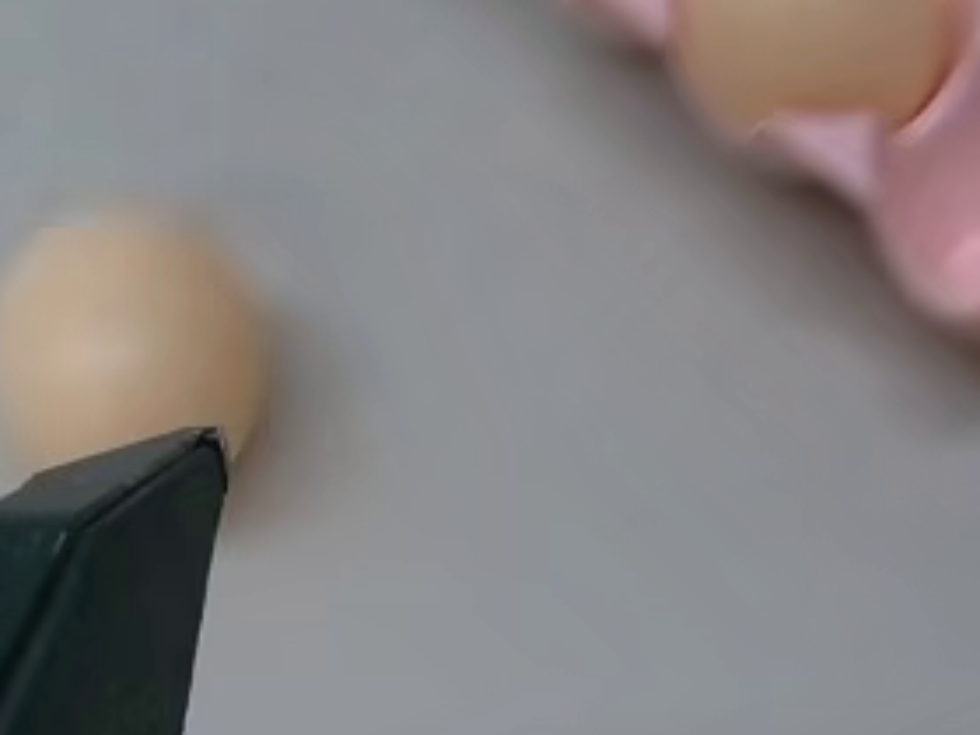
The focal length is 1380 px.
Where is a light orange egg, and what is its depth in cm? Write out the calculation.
Position in the image: (810, 12)
Edges: (680, 22), (931, 0)
Size in pixels = sqrt((931 - 680)**2 + (22 - 0)**2) = 252 px
Actual size ~ 3.9 cm
Distance from the camera = focal length * actual size / size in pixels = 1380 * 3.9 / 252 = 21.4 cm
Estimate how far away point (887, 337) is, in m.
0.217
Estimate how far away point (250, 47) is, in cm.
26.2
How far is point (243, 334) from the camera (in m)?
0.198
